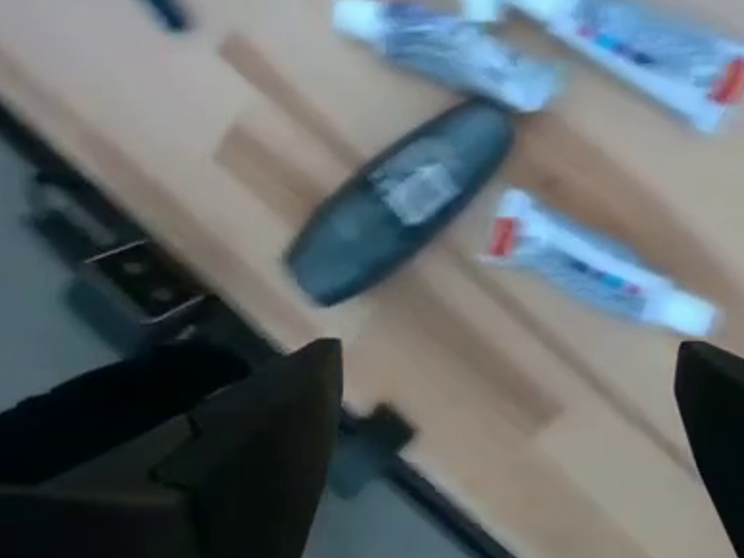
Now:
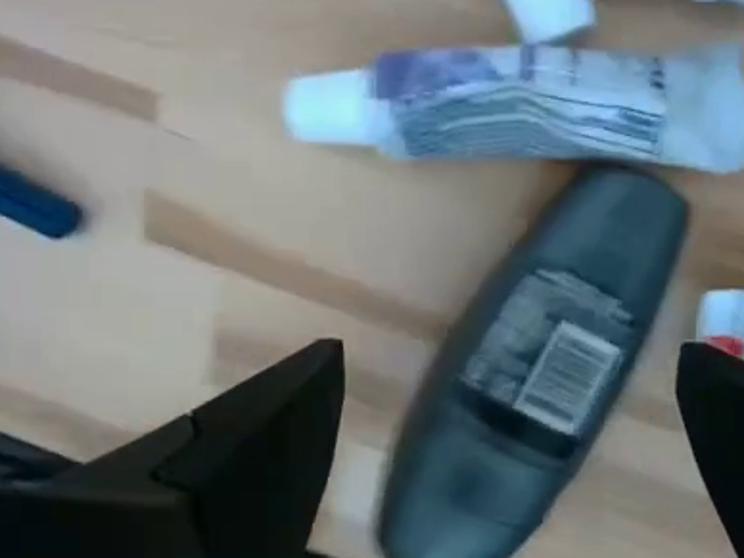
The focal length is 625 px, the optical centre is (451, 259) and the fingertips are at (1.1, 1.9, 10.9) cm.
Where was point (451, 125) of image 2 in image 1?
[413, 47]
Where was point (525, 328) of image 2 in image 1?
[410, 161]
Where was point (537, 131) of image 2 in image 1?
[453, 65]
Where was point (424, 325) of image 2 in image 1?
[352, 160]
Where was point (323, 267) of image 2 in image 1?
[312, 104]
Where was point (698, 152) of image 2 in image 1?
[518, 98]
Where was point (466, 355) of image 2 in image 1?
[374, 168]
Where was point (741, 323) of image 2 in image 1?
[521, 211]
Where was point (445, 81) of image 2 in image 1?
[418, 21]
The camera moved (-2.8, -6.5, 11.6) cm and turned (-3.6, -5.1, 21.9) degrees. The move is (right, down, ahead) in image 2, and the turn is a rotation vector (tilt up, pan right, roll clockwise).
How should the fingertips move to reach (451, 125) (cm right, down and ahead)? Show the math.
Match in image 1: (413, 47)
Lens distortion: small
Without the rotation = (413, 47) rotated by (3.6, 5.1, -21.9) degrees = (382, 24)
Shift in y = 24 − 125 = -101 px
Pixels from centre = 24 − 259 = -235 px
Depth = (focal length × move down − pixels from centre × move ahead) ÷ shift = (625 × (-6.5) − (-235) × 11.6) ÷ (-101) = (-4062.5 − (-2726)) ÷ (-101) = -1336.5 ÷ (-101) = 13.2 cm
Right of the camera = (x − centre x) × depth ÷ focal length = (451 − 451) × 13.2 ÷ 625 = 0.0 cm
Down from the camera = (y − centre y) × depth ÷ focal length = (125 − 259) × 13.2 ÷ 625 = -2.8 cm
Offset = (right, down, depth) − fingertips = (0.0, -2.8, 13.2) − (1.1, 1.9, 10.9) = (-1.1, -4.7, 2.3) cm
If I closed now, would that point be between the fingertips? no
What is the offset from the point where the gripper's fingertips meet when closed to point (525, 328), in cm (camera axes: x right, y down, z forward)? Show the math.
Match in image 1: (410, 161)
Lens distortion: small
Without the rotation = (410, 161) rotated by (3.6, 5.1, -21.9) degrees = (423, 134)
Shift in y = 134 − 328 = -194 px
Pixels from centre = 134 − 259 = -125 px
Depth = (focal length × move down − pixels from centre × move ahead) ÷ shift = (625 × (-6.5) − (-125) × 11.6) ÷ (-194) = (-4062.5 − (-1450)) ÷ (-194) = -2612.5 ÷ (-194) = 13.5 cm
Right of the camera = (x − centre x) × depth ÷ focal length = (525 − 451) × 13.5 ÷ 625 = 1.6 cm
Down from the camera = (y − centre y) × depth ÷ focal length = (328 − 259) × 13.5 ÷ 625 = 1.5 cm
Offset = (right, down, depth) − fingertips = (1.6, 1.5, 13.5) − (1.1, 1.9, 10.9) = (0.5, -0.4, 2.6) cm
If I closed now, would that point be between the fingertips? no
